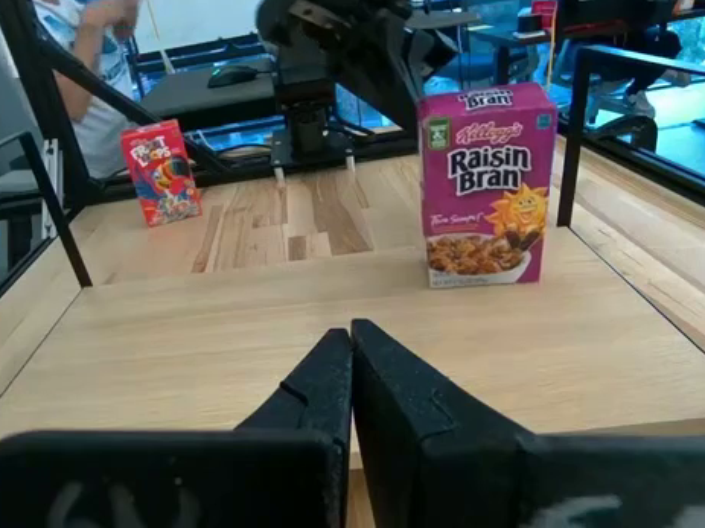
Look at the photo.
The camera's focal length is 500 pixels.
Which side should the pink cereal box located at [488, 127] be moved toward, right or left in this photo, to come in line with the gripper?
left
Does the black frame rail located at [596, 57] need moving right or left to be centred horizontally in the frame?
left
